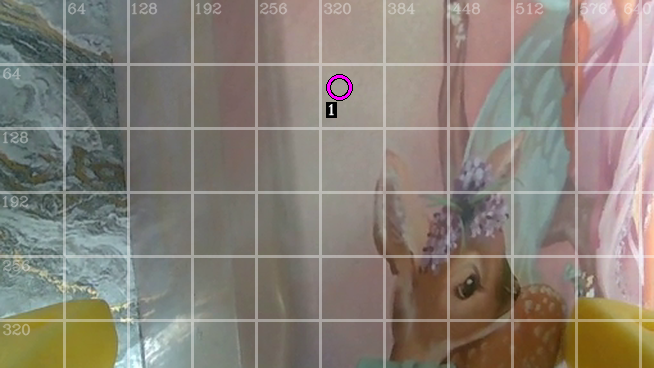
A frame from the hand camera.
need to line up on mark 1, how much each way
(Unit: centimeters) 0.0 centimeters to the right; 5.0 centimeters up.
